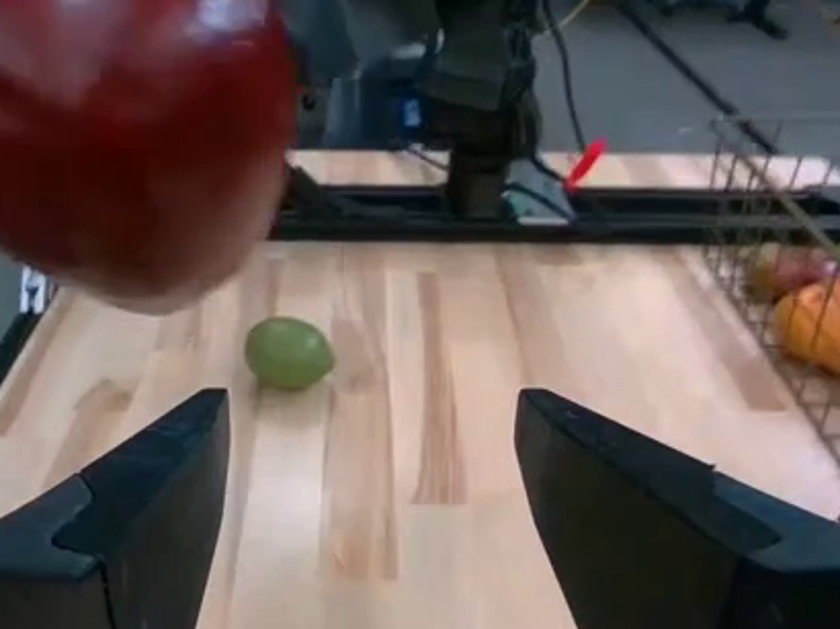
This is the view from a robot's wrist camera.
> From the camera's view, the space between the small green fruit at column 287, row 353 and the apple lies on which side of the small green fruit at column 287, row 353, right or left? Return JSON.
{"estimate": "left"}
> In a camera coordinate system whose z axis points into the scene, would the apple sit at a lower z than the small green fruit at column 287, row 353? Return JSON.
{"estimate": "yes"}
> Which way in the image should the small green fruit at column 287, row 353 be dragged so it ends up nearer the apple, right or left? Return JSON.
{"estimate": "left"}
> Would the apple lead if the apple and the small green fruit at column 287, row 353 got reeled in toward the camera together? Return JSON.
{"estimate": "yes"}
